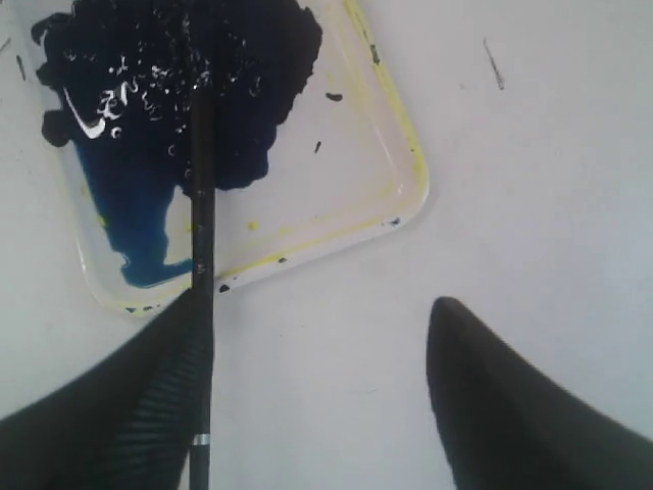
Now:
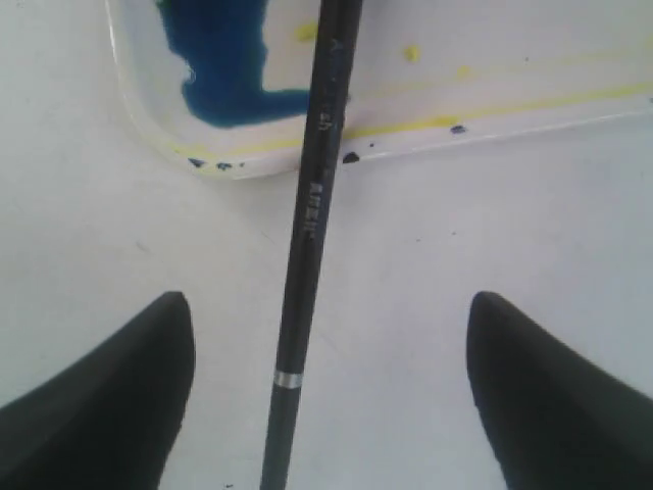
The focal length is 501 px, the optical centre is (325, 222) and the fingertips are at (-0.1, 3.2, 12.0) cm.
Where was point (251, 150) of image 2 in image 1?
[163, 296]
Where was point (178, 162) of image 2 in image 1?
[118, 311]
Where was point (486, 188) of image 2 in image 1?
[310, 291]
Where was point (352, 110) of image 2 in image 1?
[221, 262]
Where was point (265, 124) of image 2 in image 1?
[171, 279]
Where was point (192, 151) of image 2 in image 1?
[127, 304]
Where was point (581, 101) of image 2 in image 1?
[351, 231]
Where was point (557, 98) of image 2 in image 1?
[337, 232]
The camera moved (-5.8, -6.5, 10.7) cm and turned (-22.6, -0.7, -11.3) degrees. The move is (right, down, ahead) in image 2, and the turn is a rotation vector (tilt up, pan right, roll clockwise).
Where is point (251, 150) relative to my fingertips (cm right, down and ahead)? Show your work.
In image 1: (163, 296)
Lens distortion: small
With the camera's turn undone = (163, 296) rotated by (22.6, 0.7, 11.3) degrees = (173, 62)
Parallax in y = 62 - 150 = -88 px
Pixels from centre = 62 - 222 = -160 px
Depth = (focal length * move down - pixels from centre * move ahead) / parallax = (501 * (-6.5) - (-160) * 10.7) / (-88) = (-3256.5 - (-1712)) / (-88) = -1544.5 / (-88) = 17.6 cm
Right of the camera = (x - centre x) * depth / focal length = (251 - 325) * 17.6 / 501 = -2.6 cm
Down from the camera = (y - centre y) * depth / focal length = (150 - 222) * 17.6 / 501 = -2.5 cm
Offset = (right, down, depth) - fingertips = (-2.6, -2.5, 17.6) - (-0.1, 3.2, 12.0) = (-2.5, -5.7, 5.6) cm
If I closed now, would that point be between the fingertips? no
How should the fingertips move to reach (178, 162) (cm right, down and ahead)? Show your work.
In image 1: (118, 311)
Lens distortion: small
With the camera's turn undone = (118, 311) rotated by (22.6, 0.7, 11.3) degrees = (126, 69)
Parallax in y = 69 - 162 = -93 px
Pixels from centre = 69 - 222 = -153 px
Depth = (focal length * move down - pixels from centre * move ahead) / parallax = (501 * (-6.5) - (-153) * 10.7) / (-93) = (-3256.5 - (-1637.1)) / (-93) = -1619.4 / (-93) = 17.4 cm
Right of the camera = (x - centre x) * depth / focal length = (178 - 325) * 17.4 / 501 = -5.1 cm
Down from the camera = (y - centre y) * depth / focal length = (162 - 222) * 17.4 / 501 = -2.1 cm
Offset = (right, down, depth) - fingertips = (-5.1, -2.1, 17.4) - (-0.1, 3.2, 12.0) = (-5.0, -5.3, 5.4) cm
If I closed now, would that point be between the fingertips? no
